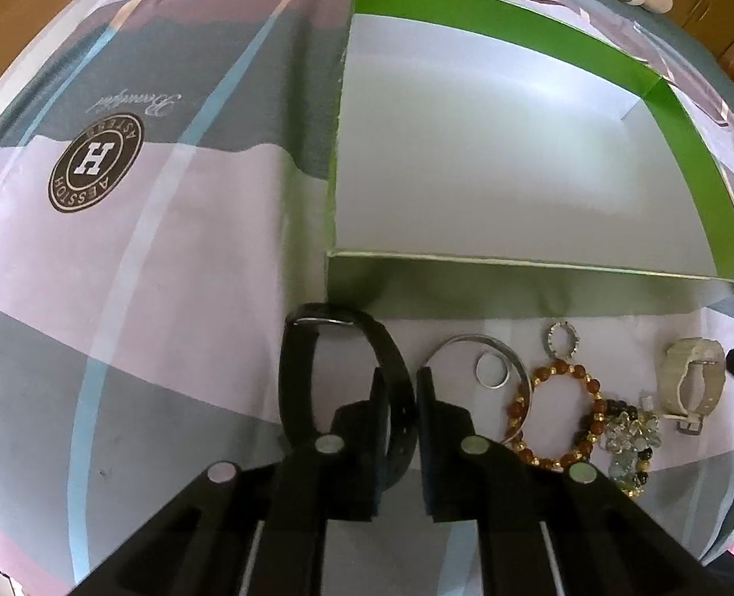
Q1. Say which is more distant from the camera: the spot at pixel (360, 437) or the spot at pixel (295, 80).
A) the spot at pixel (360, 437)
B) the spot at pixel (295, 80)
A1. B)

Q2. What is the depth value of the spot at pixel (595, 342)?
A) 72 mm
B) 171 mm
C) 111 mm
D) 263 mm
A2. B)

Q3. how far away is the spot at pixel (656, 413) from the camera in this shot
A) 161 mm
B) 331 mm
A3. A)

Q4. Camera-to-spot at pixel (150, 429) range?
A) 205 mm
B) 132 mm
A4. B)

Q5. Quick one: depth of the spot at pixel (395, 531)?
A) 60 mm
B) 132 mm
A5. B)

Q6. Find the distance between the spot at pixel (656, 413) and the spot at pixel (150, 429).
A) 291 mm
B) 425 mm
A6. A)

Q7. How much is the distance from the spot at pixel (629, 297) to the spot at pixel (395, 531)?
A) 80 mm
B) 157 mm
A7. B)

